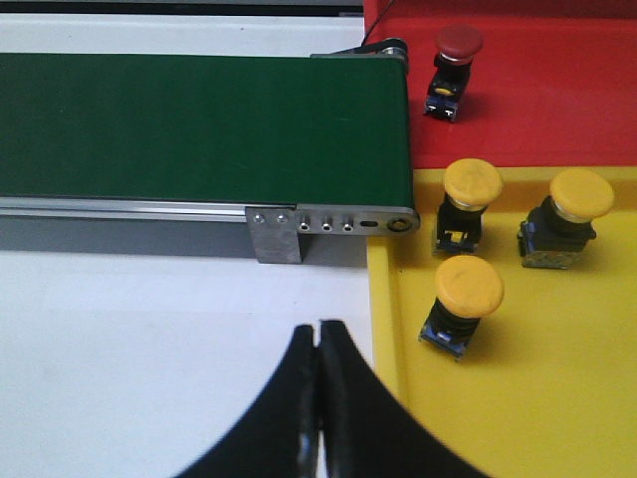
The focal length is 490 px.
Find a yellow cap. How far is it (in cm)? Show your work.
Location: (470, 288)
Edges: (436, 286), (503, 286)
Size in the image = 503 - 436 = 67 px
True size ≈ 3.6 cm
Distance from the camera = focal length * true size / size in the image = 490 * 3.6 / 67 = 26.3 cm
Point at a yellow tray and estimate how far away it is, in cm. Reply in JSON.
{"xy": [538, 400], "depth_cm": 30.9}
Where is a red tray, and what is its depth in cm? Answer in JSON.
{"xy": [549, 100], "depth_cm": 46.4}
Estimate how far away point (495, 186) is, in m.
0.31
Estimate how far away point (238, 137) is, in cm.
35.1
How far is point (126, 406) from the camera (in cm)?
31.8
